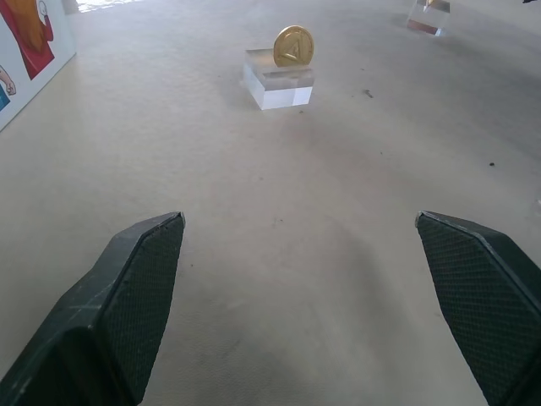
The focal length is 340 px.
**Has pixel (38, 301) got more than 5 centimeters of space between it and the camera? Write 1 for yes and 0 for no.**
1

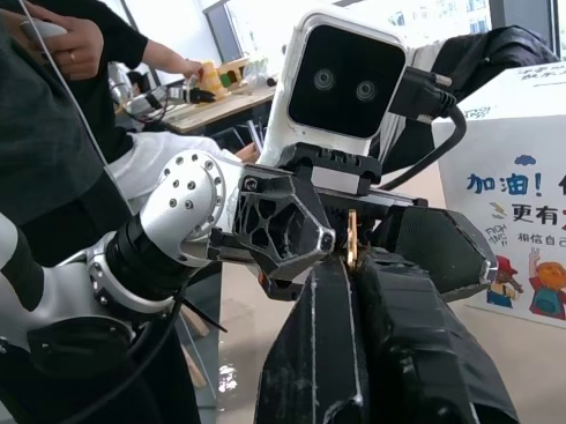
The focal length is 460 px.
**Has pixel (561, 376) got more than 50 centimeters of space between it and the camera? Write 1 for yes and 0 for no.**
0

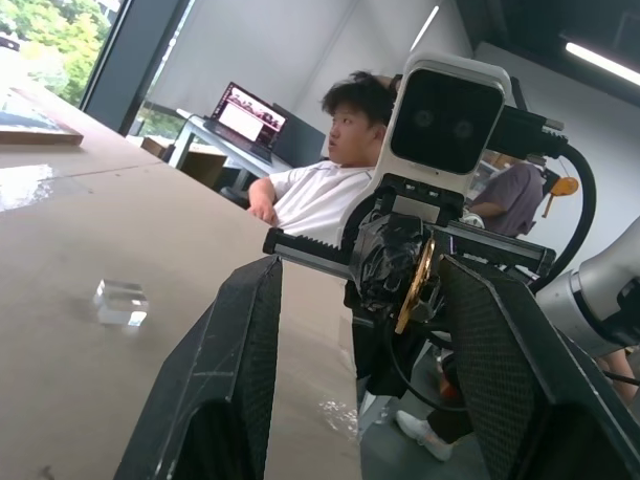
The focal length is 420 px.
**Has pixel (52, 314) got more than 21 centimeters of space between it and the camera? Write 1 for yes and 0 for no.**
1

